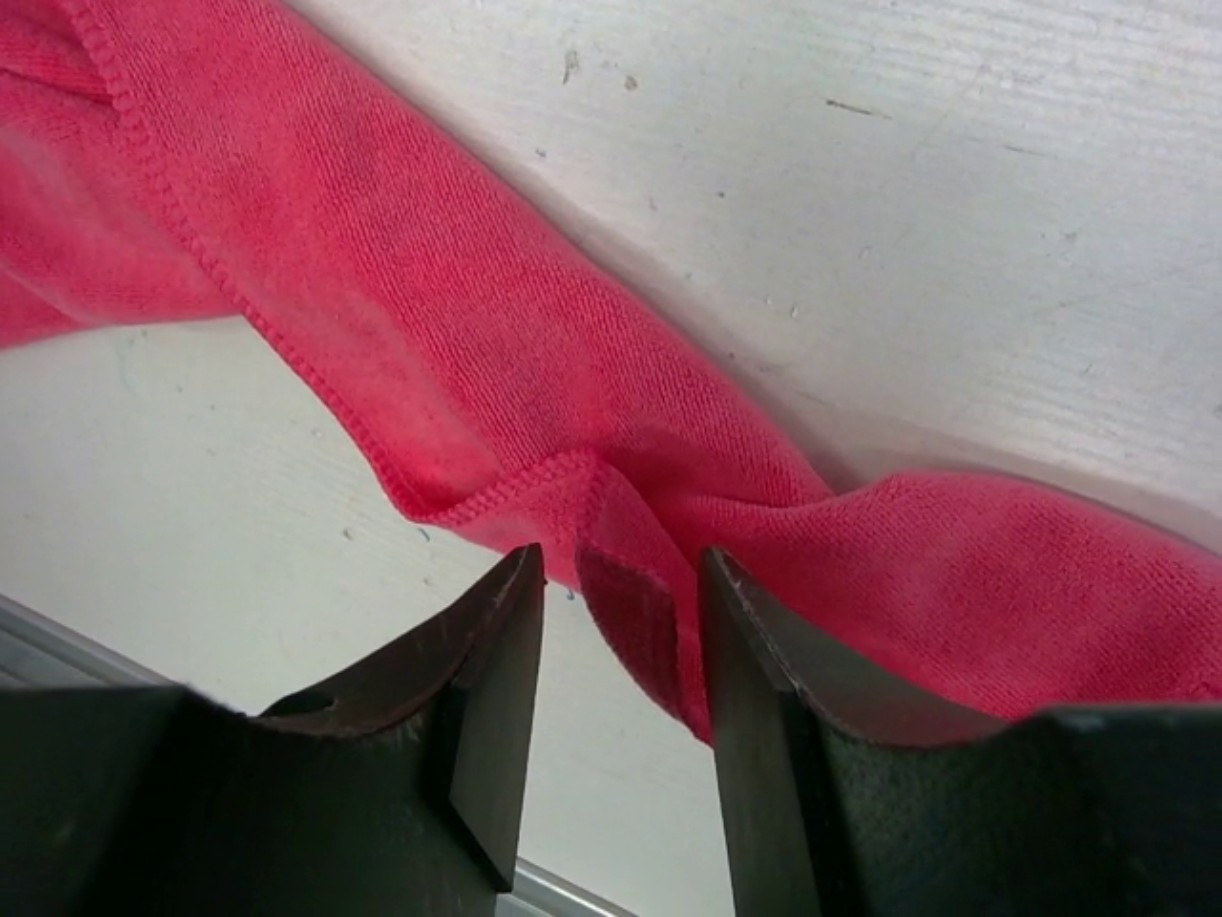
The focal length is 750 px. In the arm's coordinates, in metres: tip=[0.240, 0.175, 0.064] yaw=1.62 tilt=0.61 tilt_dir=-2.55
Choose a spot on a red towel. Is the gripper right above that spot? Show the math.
Red towel: pixel (205, 163)
Going straight down, the gripper lands at: (650, 522)
Gap right in the image: about -0.111 m
Gap up in the image: about 0.076 m
Image right, in the arm's axes = (cos(yaw), sin(yaw)) = (cos(1.62), sin(1.62)) = (-0.049, 0.999)
Image up, in the arm's axes = (-sin(yaw), cos(yaw)) = (-0.999, -0.049)
Move = gap right * image right + gap up * image up = -0.111 * (-0.049, 0.999) + 0.076 * (-0.999, -0.049) = (-0.070, -0.115) m
Goal = tip + move = (0.240, 0.175) + (-0.070, -0.115) = (0.170, 0.060) m
Length of the move = sqrt((-0.070)^2 + (-0.115)^2) = 0.135 m
Lined up (within 0.02 m)? 0.135 >= 0.02, so no
